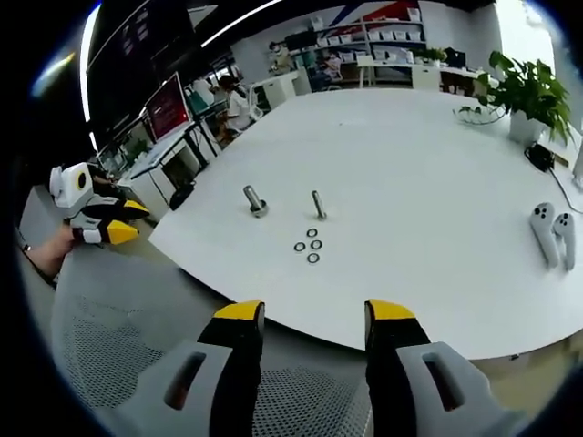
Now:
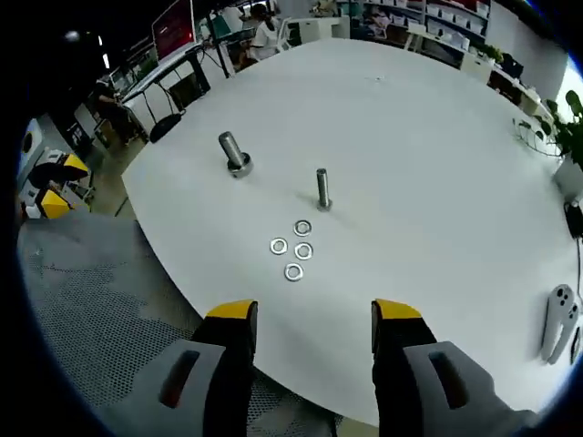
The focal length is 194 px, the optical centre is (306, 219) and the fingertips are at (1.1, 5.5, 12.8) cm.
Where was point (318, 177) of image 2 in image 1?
[314, 197]
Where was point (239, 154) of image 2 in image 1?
[258, 200]
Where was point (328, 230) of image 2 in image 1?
[331, 231]
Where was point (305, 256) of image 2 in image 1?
[319, 247]
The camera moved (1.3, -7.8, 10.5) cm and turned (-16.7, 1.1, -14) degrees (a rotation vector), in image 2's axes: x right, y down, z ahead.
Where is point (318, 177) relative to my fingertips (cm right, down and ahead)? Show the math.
In image 1: (314, 197)
Lens distortion: small
Without the rotation = (314, 197) rotated by (16.7, -1.1, 14) degrees = (324, 139)
Disparity in y = 139 - 177 = -38 px
Pixels from centre = 139 - 219 = -80 px
Depth = (focal length × move down - pixels from centre × move ahead) / disparity = (194 × (-7.8) - (-80) × 10.5) / (-38) = (-1513.2 - (-840)) / (-38) = -673.2 / (-38) = 17.7 cm
Right of the camera = (x - centre x) × depth / focal length = (318 - 306) × 17.7 / 194 = 1.1 cm
Down from the camera = (y - centre y) × depth / focal length = (177 - 219) × 17.7 / 194 = -3.8 cm
Offset = (right, down, depth) - fingertips = (1.1, -3.8, 17.7) - (1.1, 5.5, 12.8) = (0.0, -9.3, 4.9) cm
Between the fingers? no
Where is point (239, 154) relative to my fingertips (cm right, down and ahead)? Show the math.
In image 1: (258, 200)
Lens distortion: too large to triangulate
Estimated depth ≈ 23.4 cm
Right of the camera ≈ -8.9 cm
Down from the camera ≈ -8.6 cm
Offset = (right, down, depth) - fingertips = (-8.9, -8.6, 23.4) - (1.1, 5.5, 12.8) = (-10.0, -14.1, 10.6) cm
Between the fingers? no
